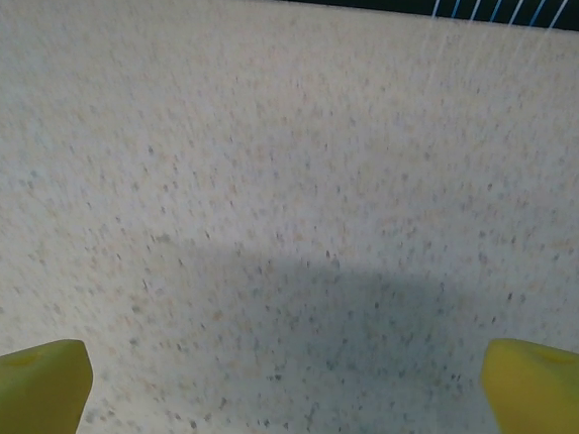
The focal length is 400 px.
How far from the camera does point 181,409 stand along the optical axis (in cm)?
18.1

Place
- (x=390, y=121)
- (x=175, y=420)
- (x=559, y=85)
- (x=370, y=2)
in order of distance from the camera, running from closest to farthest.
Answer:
(x=175, y=420) < (x=390, y=121) < (x=559, y=85) < (x=370, y=2)

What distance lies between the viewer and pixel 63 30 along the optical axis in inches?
14.08

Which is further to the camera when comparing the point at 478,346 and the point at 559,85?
the point at 559,85

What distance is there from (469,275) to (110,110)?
27.2 centimetres

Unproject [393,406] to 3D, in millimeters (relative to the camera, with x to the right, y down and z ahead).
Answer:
(48, 87, 183)

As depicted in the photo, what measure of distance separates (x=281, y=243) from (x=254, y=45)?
0.20 meters

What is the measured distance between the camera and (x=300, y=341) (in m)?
0.20

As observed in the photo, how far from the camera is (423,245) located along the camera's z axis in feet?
0.76

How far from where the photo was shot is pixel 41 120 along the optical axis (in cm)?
28.8

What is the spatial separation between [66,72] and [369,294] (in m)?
0.30

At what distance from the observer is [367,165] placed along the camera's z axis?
26.7 centimetres

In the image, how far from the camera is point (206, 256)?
0.23 m

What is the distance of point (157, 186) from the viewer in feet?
0.83

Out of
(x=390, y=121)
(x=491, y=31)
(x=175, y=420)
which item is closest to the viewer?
(x=175, y=420)

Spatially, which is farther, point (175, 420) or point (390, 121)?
point (390, 121)

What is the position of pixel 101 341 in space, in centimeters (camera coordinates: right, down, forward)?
(-9.5, 6.3, 19.7)

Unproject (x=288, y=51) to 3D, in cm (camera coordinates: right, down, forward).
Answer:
(-0.1, -14.3, 34.1)

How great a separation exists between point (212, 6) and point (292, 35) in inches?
3.68

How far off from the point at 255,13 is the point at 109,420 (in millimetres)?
354

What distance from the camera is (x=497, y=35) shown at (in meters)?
0.36

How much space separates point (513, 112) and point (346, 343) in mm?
224

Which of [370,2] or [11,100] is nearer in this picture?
[11,100]
